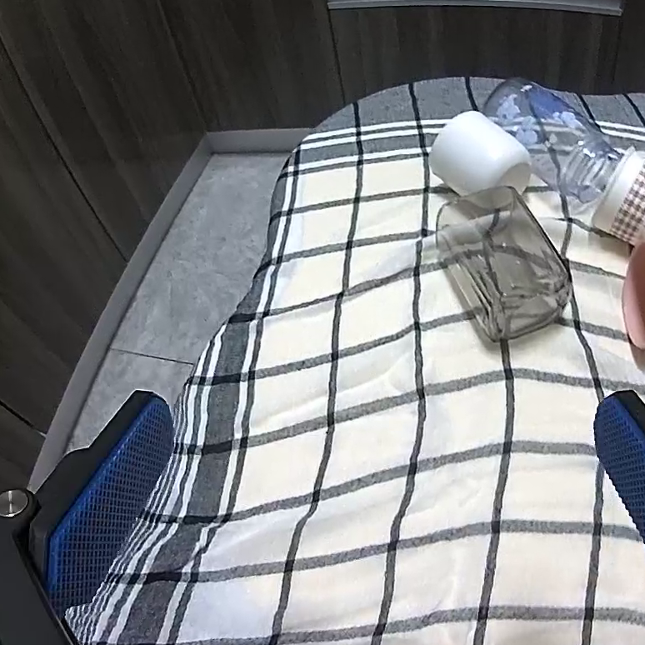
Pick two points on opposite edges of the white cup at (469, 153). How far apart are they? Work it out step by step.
Actual span: about 8.0 cm
Opposite edges: (440, 132), (521, 190)
Span in pixels = sqrt((521 - 440)^2 + (190 - 132)^2) = 100 px
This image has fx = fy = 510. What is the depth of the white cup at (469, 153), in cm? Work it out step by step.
Distance from the camera = focal length * actual span / span in pixels = 510 * 8.0 / 100 = 40.8 cm
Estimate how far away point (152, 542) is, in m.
0.254
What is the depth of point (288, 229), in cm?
43.5
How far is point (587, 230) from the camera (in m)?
0.397
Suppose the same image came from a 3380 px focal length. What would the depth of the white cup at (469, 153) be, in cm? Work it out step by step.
Distance from the camera = focal length * actual span / span in pixels = 3380 * 8.0 / 100 = 270.4 cm
